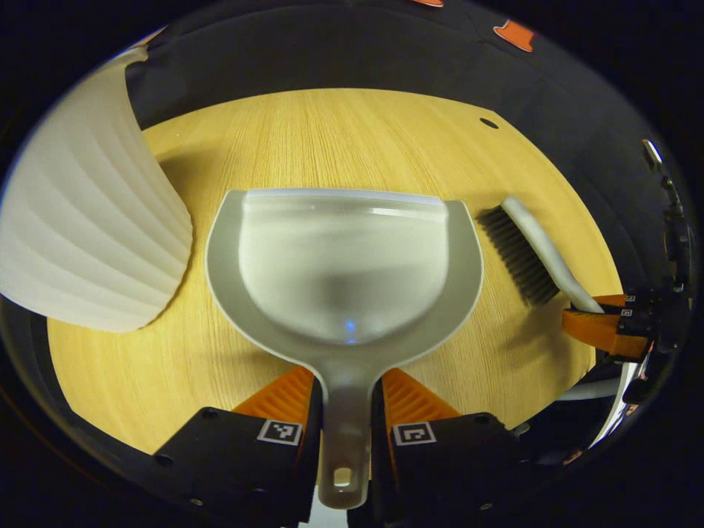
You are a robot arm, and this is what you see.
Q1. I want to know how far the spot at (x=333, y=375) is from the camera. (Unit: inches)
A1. 4.6

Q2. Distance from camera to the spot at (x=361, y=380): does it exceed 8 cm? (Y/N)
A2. Y.

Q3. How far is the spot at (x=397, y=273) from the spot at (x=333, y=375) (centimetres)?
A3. 9.5

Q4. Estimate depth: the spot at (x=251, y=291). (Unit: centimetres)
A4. 16.0

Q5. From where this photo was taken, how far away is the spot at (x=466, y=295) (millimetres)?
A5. 145

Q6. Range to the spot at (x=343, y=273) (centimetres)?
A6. 17.3

